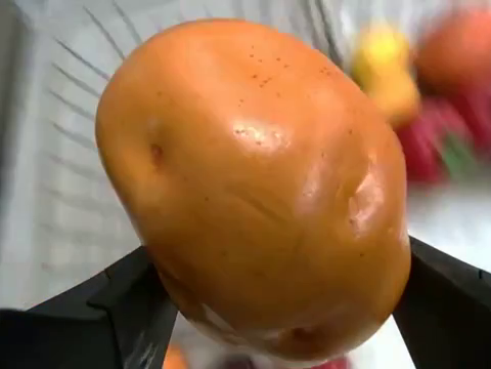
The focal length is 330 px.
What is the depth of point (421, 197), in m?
0.311
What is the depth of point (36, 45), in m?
0.456
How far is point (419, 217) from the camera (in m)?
0.306
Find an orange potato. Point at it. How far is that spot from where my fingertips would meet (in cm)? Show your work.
Where the fingertips would meet: at (283, 244), depth ≈ 10.9 cm
Orange potato: at (256, 185), depth ≈ 6.0 cm
Forward = object depth − fingertip depth = 6.0 − 10.9 = -4.9 cm
Right of the fingertips ≈ -1.0 cm
Down from the fingertips ≈ -1.9 cm
Total distance = √(forward² + right² + down²) = √((-4.9)² + (-1.0)² + (-1.9)²) = 5.3 cm
